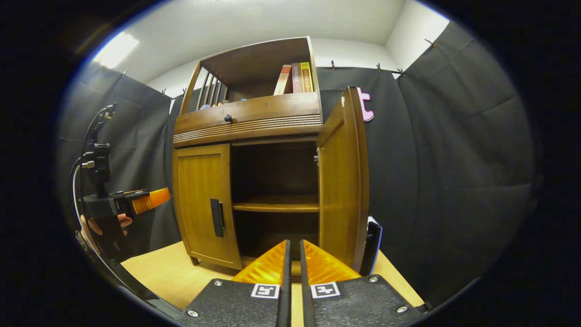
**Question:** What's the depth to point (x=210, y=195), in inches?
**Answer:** Approx. 19 in.

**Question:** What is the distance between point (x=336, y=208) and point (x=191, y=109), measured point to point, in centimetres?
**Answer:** Approx. 134 cm.

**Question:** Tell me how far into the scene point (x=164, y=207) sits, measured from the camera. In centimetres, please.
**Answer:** Approx. 97 cm.

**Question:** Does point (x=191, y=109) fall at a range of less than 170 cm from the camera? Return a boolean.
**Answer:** True

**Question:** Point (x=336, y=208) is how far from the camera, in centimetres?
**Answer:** Approx. 25 cm.

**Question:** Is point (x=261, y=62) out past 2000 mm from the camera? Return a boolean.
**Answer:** False

